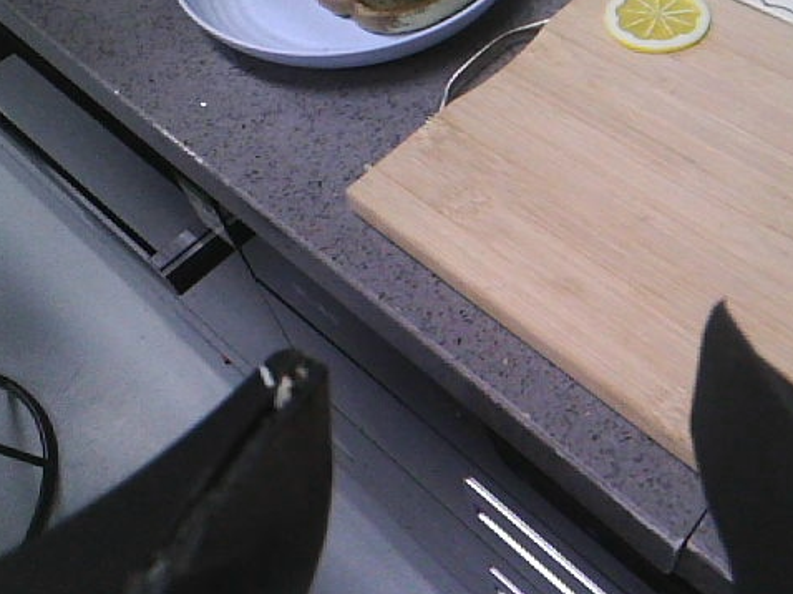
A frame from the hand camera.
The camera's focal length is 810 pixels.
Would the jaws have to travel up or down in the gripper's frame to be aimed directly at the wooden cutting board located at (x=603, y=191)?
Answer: Down
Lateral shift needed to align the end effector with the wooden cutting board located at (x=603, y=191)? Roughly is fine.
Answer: Right: 5cm
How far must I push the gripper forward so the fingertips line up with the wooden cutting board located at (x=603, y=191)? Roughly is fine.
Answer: Approximately 27cm
